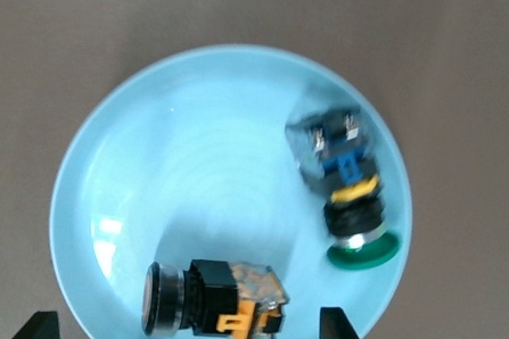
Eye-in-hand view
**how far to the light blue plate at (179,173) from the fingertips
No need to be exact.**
Approx. 0.09 meters.

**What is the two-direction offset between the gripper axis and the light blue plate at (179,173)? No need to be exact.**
Left 0.01 meters, then up 0.04 meters.

